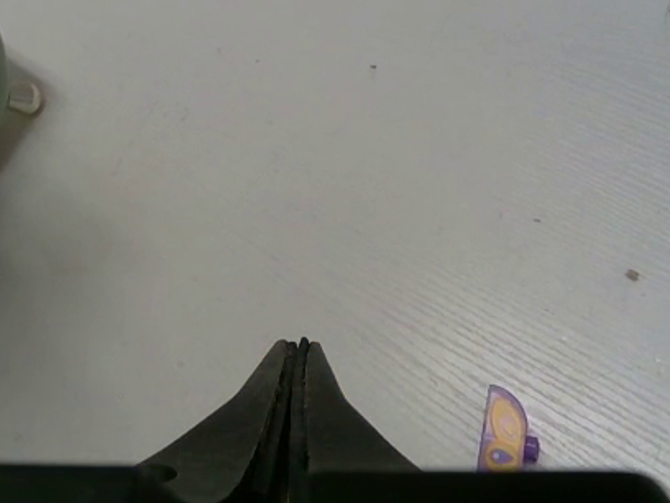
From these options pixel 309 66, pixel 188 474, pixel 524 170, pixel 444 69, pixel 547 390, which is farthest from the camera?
pixel 309 66

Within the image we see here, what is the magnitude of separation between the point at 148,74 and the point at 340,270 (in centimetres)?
23.9

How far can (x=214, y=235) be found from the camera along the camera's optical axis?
1.362 ft

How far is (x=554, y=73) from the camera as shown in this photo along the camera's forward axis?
0.380 m

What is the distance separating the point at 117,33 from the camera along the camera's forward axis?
20.78 inches

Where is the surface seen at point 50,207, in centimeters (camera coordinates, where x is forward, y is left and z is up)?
(47.6, 21.2, 3.2)

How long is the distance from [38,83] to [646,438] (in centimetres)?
51.4

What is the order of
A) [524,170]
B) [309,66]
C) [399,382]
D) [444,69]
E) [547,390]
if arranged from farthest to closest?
[309,66] > [444,69] > [524,170] > [399,382] > [547,390]

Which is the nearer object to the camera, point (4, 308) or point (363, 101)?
point (363, 101)

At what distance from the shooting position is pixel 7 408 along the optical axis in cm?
41.6

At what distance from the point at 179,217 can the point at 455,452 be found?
0.235 m

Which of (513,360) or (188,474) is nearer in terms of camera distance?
(188,474)

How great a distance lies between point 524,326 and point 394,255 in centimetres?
8.2

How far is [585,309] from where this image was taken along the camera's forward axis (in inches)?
12.65

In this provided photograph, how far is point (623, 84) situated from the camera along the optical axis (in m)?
0.363

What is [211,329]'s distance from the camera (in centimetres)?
38.9

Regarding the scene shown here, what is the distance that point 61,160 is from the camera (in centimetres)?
49.1

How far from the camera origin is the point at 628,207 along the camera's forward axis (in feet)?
1.098

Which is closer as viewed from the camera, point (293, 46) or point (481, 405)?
point (481, 405)

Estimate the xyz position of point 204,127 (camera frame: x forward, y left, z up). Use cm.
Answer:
(45.5, 9.2, 8.6)

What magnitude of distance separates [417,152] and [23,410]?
30.2 cm

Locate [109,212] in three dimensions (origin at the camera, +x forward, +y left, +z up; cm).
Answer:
(45.4, 16.0, 2.7)

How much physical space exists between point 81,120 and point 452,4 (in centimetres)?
29.0
